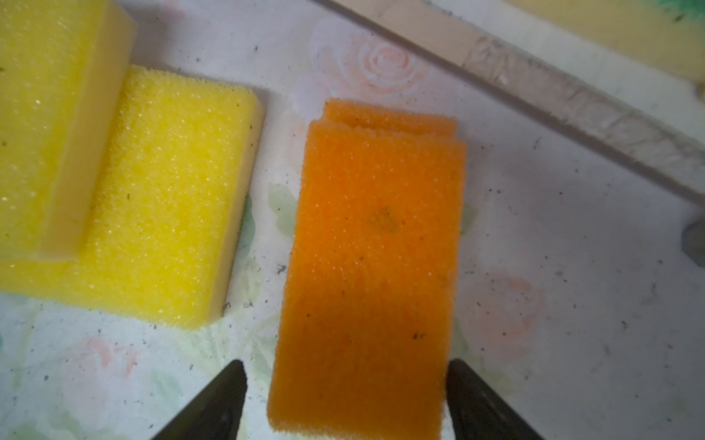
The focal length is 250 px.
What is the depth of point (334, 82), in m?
0.147
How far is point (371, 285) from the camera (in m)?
0.097
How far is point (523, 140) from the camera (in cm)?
14.5
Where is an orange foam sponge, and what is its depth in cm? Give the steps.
Pixel: (361, 361)
Endpoints: (287, 273), (453, 296)
Size in the image = √((453 − 287)² + (296 − 273)²) = 168 px
Actual size ≈ 6.6 cm
Distance from the camera = focal length × actual size ÷ size in the image = 250 × 6.6 ÷ 168 = 9.8 cm
